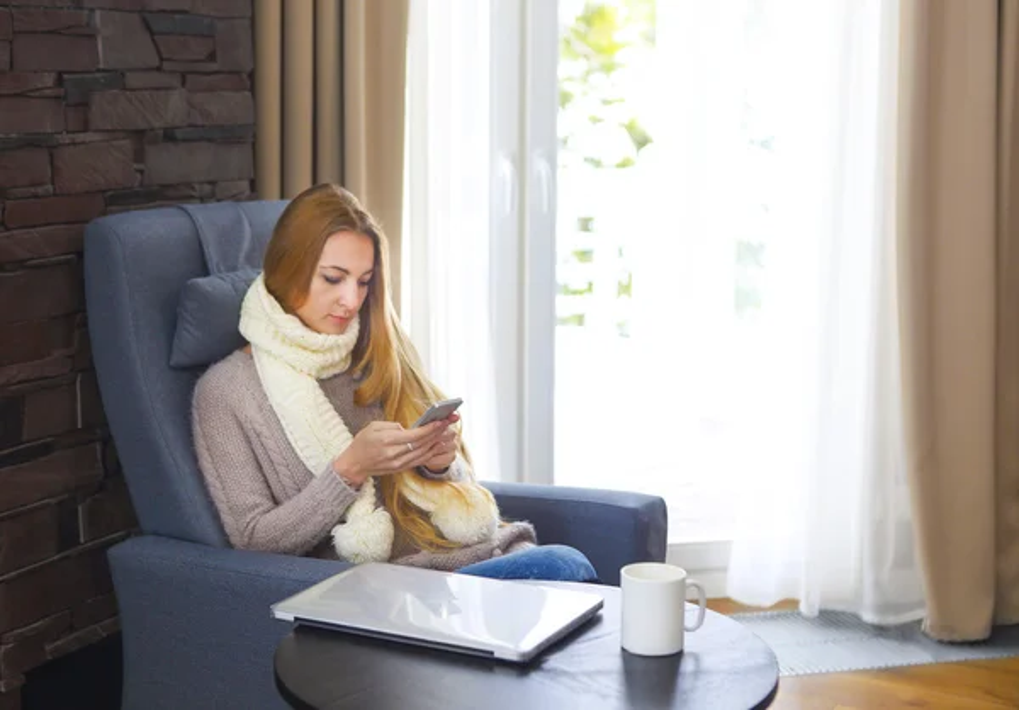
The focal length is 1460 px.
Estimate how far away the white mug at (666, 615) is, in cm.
158.8
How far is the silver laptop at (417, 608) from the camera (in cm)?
167.8
